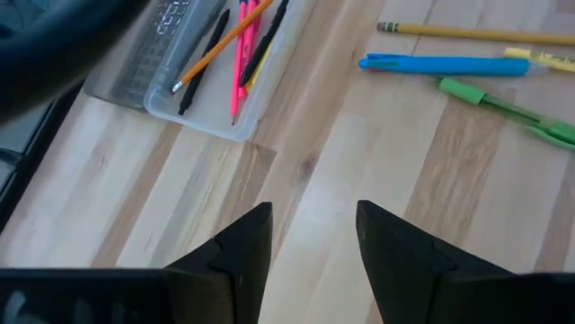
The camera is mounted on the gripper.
**Question:** Should I advise someone starting from the blue pen located at (444, 66) to search to the left in the image for the black pen located at (220, 27)?
**Answer:** yes

**Question:** If a caption for this image read 'the black pen located at (220, 27) is on the right, the green pen located at (550, 129) is on the left', would the caption contain an error?
**Answer:** yes

**Question:** After a left-right flip of the image, is the green pen located at (550, 129) to the right or left of the blue pen located at (444, 66)?
**Answer:** left

